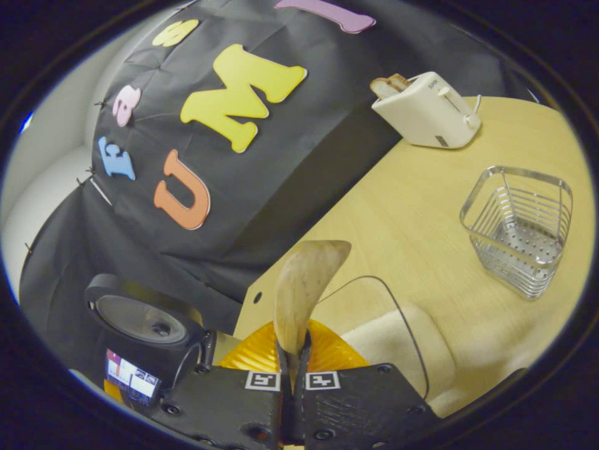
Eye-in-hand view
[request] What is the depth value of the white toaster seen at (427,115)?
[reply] 27.5 cm
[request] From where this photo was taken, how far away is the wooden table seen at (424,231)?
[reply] 29.1 cm
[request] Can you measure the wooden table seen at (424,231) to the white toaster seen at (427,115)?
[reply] 24.9 cm
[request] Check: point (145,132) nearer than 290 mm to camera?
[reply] Nope
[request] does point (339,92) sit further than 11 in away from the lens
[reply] Yep
